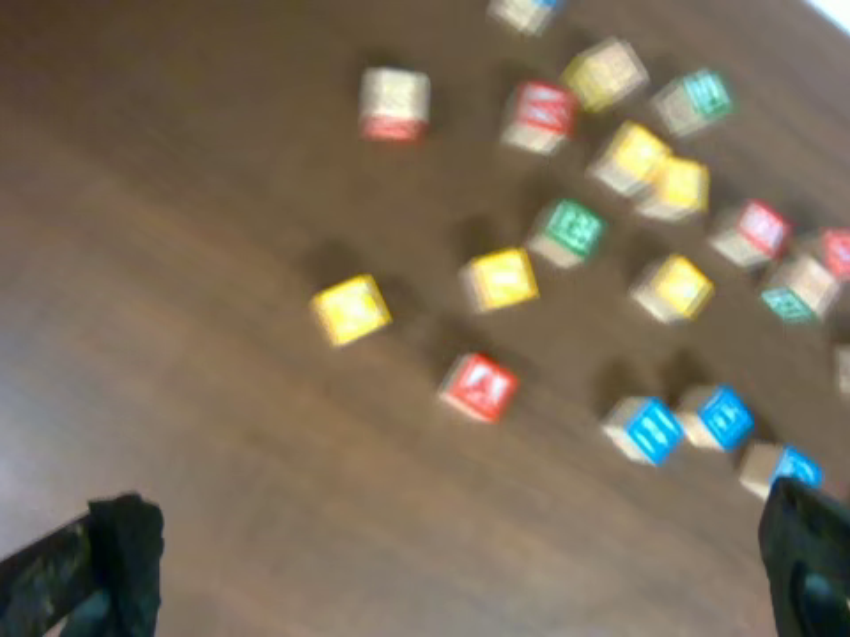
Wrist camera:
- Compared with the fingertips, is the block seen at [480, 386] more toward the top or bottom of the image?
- Top
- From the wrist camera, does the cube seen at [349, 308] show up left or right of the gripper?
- Left
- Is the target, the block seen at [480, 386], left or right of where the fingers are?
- Right
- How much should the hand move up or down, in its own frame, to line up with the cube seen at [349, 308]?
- Down 6.7 centimetres
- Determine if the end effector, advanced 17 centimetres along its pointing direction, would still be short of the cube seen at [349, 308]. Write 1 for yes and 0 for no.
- 1
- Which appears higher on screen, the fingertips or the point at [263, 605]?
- The fingertips
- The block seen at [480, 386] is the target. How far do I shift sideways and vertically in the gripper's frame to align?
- Right 2.2 centimetres and down 11.2 centimetres
